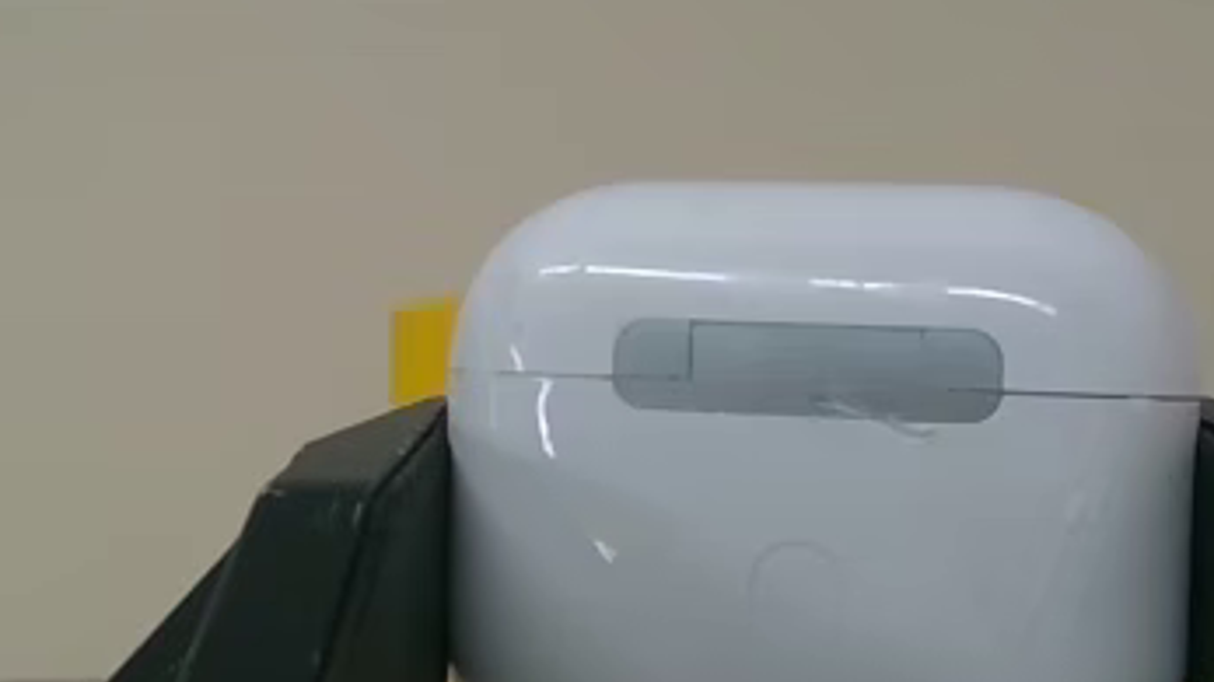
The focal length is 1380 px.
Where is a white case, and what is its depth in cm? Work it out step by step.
Pixel: (820, 543)
Edges: (456, 495), (1187, 518)
Span in the image = sqrt((1187 - 456)^2 + (518 - 495)^2) = 731 px
Actual span ≈ 4.7 cm
Distance from the camera = focal length * actual span / span in the image = 1380 * 4.7 / 731 = 8.9 cm
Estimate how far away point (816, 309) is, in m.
0.088
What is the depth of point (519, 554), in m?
0.089
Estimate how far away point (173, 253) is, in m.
0.376
